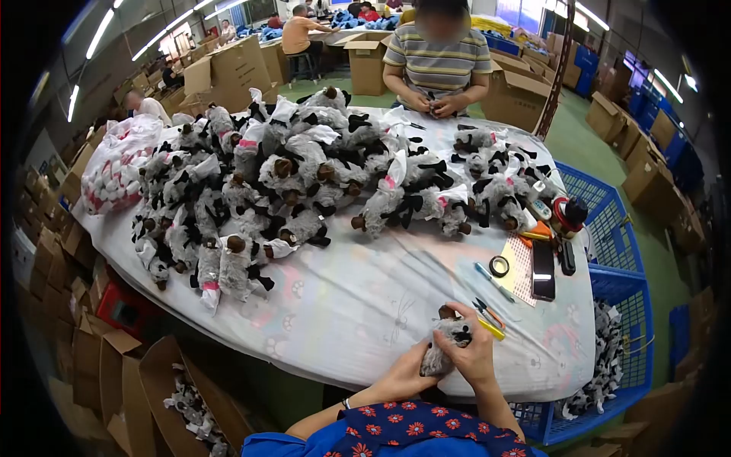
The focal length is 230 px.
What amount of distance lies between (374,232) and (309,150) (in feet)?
0.786

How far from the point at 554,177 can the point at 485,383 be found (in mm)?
782

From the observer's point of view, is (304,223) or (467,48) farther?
(467,48)

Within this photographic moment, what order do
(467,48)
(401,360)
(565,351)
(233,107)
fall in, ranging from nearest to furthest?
(401,360) < (565,351) < (467,48) < (233,107)

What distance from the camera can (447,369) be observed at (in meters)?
0.313

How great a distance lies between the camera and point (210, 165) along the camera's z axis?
56.6 cm

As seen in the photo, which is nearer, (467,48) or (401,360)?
(401,360)

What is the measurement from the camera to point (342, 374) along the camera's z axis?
1.306ft

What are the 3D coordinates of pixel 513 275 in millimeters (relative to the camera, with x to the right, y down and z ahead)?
(362, 100, 504)

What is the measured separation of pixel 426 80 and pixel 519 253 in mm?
765

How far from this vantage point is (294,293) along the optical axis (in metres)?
0.500

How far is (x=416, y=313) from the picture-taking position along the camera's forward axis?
0.468 meters

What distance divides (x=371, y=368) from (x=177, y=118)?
264.0cm

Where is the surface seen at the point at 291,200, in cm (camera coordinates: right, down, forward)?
(-18.1, -8.0, 51.3)

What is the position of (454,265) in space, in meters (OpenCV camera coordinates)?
(0.199, 0.071, 0.525)

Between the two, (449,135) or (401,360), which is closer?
(401,360)

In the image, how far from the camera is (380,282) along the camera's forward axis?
1.678 ft

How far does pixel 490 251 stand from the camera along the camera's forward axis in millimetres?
544

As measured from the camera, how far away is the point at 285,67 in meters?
2.792

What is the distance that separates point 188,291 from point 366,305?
498mm

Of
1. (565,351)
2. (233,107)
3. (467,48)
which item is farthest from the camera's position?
(233,107)

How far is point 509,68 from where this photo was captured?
1.731 m

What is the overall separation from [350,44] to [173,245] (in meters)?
2.532
